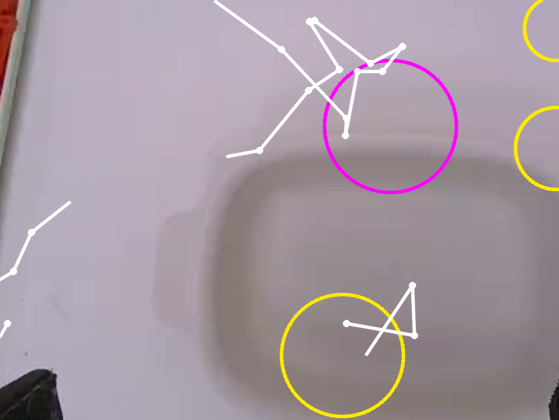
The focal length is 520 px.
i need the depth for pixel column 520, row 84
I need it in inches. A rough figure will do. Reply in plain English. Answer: I'd say 12 inches.
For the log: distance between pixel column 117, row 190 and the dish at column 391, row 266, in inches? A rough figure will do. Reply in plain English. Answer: They're about 7 inches apart.
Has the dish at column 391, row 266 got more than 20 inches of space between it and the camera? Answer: No.
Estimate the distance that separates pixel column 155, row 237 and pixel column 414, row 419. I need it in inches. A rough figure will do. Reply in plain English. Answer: Best guess: 7 inches.
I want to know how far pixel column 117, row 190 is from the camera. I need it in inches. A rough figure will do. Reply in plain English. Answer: Roughly 13 inches from the viewpoint.
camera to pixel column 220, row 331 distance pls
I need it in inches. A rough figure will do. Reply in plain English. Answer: Looks like 12 inches.
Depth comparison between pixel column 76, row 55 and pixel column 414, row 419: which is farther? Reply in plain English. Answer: Looks like pixel column 76, row 55.
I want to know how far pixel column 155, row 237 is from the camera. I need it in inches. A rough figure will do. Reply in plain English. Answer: That's 12 inches.
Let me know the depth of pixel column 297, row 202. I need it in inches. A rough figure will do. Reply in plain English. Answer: It's about 12 inches away.
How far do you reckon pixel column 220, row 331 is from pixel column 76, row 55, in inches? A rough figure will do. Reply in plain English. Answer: Close to 8 inches.
